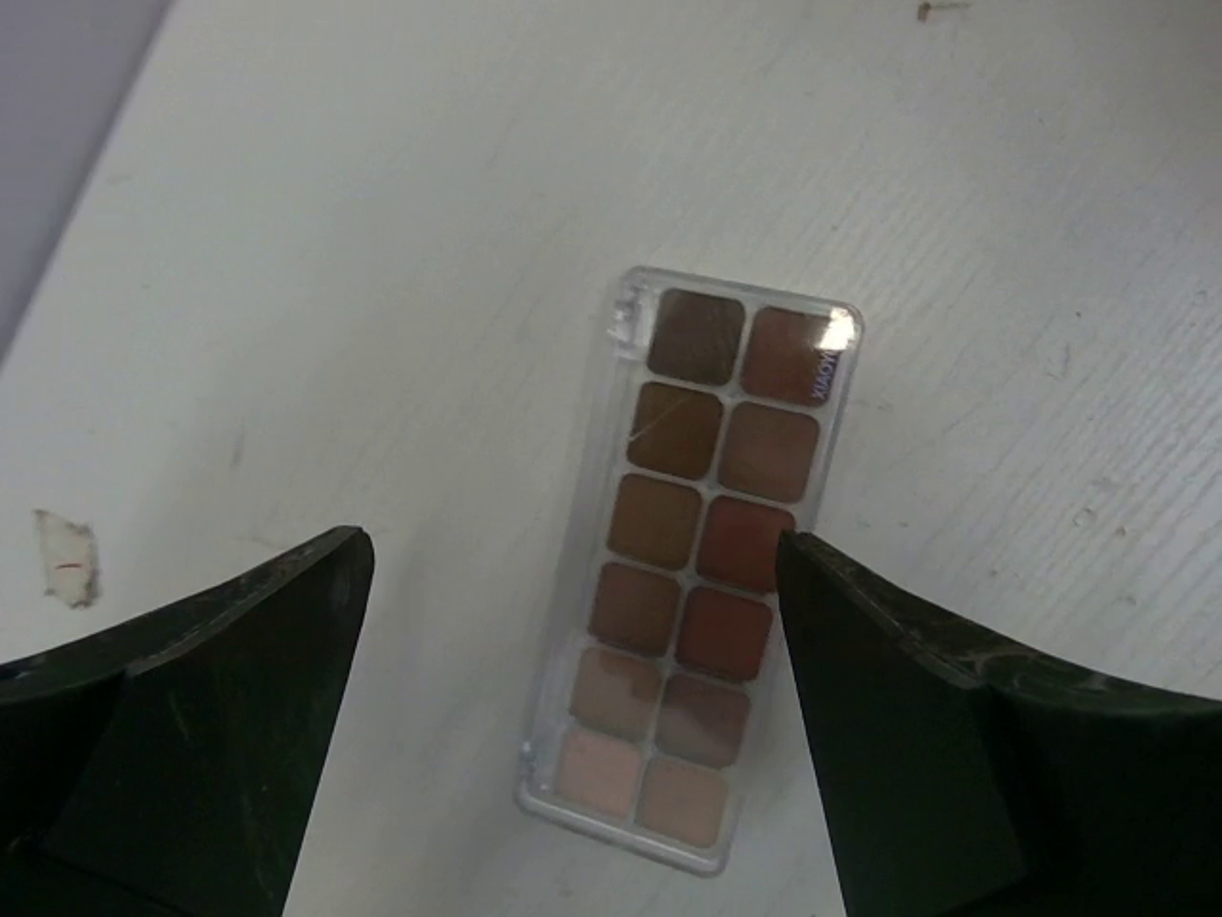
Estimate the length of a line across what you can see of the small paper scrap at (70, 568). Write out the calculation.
True size ≈ 2.6 cm
Edges: (64, 518), (75, 605)
Size in the image = √((75 − 64)² + (605 − 518)²) = 88 px
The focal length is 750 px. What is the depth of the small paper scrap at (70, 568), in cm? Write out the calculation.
Distance from the camera = focal length × true size ÷ size in the image = 750 × 2.6 ÷ 88 = 22.2 cm
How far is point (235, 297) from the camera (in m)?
0.200
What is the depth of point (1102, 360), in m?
0.149
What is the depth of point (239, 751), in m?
0.099
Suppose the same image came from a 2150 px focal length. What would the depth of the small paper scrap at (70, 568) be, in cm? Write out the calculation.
Distance from the camera = focal length × true size ÷ size in the image = 2150 × 2.6 ÷ 88 = 63.5 cm
